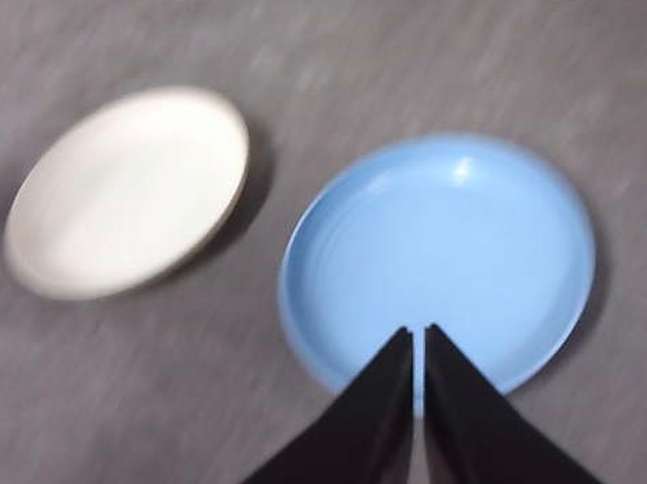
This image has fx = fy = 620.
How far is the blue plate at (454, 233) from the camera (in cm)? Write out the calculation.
Real size ≈ 20.1 cm
Edges: (279, 300), (593, 239)
Size in the image = √((593 - 279)² + (300 - 239)²) = 320 px
Distance = focal length · real size / size in the image = 620 · 20.1 / 320 = 38.9 cm
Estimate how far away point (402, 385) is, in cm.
9.7
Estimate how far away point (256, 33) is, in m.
0.611
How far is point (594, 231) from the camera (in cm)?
41.1
